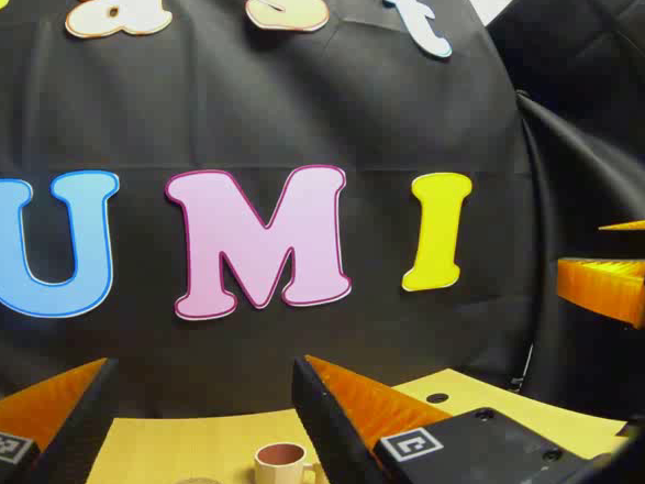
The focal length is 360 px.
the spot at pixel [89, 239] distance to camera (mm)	529
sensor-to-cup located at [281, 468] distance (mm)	455
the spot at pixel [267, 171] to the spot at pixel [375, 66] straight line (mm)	387
